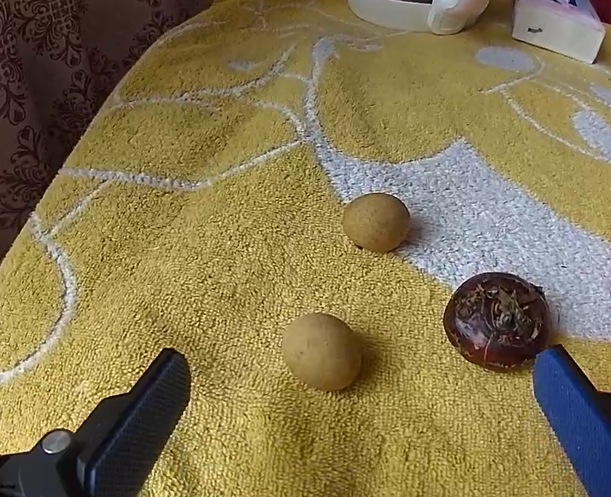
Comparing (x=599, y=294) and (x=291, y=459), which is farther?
(x=599, y=294)

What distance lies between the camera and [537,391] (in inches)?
3.94

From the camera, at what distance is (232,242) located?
189 mm

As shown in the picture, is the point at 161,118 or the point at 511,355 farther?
the point at 161,118

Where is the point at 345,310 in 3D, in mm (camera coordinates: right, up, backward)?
(16, -25, -169)

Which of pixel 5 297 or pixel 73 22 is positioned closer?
pixel 5 297

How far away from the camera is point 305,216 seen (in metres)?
0.200

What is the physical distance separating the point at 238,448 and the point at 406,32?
35.5cm

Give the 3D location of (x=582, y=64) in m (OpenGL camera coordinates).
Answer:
(0.260, 0.176, -0.316)

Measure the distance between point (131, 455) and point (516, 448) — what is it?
0.122 metres

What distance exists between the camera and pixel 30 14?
353 millimetres

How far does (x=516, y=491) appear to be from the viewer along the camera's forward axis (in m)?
0.113

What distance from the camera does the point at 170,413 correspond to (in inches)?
3.93

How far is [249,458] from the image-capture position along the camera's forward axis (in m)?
0.128

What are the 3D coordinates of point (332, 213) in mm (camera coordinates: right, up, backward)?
(13, 17, -203)

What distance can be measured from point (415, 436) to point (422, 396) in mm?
17

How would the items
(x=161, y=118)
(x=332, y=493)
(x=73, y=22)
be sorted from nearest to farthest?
(x=332, y=493) → (x=161, y=118) → (x=73, y=22)

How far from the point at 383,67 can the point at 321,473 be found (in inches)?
10.47

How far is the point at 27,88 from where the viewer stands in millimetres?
333

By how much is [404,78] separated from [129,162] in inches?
7.55

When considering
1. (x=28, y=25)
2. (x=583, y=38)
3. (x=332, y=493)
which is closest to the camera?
(x=332, y=493)

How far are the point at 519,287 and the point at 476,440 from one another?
0.192 feet

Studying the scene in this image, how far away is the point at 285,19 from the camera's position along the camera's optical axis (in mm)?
354
